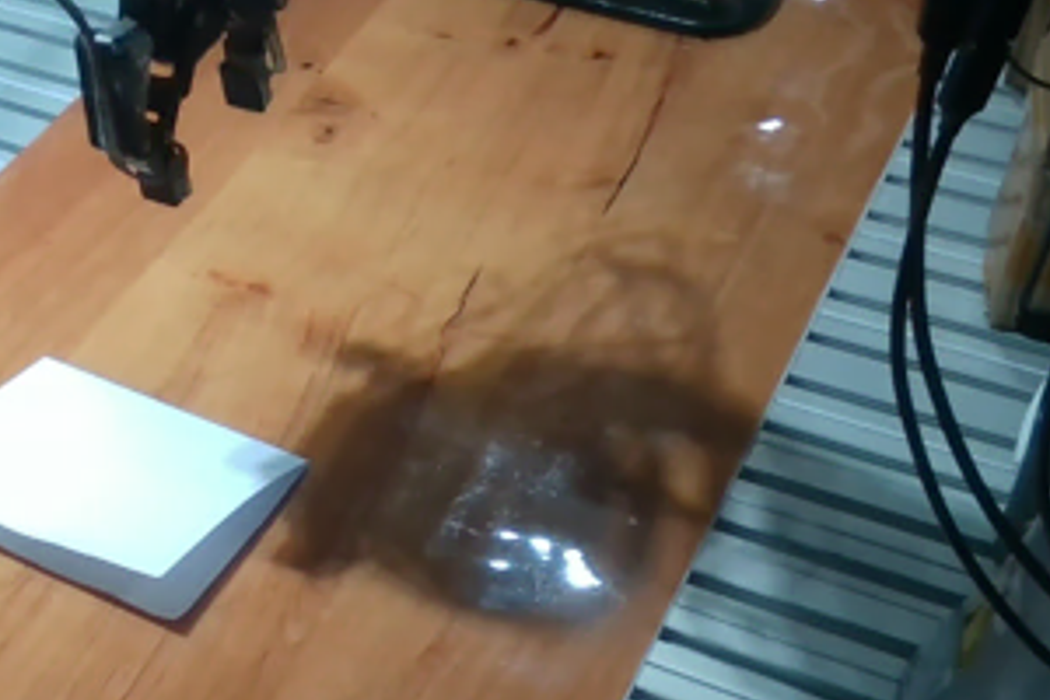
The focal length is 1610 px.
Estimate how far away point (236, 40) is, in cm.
84.0
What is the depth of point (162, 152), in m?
0.79
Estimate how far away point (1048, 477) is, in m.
0.71
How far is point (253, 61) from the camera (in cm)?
84.4
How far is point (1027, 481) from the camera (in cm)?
72.6
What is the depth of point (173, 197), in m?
0.81
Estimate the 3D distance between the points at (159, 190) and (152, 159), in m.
0.02
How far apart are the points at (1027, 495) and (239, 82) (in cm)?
45.0
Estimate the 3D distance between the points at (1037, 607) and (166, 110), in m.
0.46
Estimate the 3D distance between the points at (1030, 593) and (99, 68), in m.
0.48
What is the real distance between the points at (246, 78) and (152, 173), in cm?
9.9
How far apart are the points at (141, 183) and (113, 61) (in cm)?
8.3
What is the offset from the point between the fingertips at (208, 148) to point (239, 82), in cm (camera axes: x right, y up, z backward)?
1.5, 3.9, -1.7
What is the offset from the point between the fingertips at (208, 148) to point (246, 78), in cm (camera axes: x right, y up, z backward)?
1.9, 4.0, -1.3
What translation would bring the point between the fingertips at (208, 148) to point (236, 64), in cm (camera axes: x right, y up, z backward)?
1.4, 4.6, -0.9
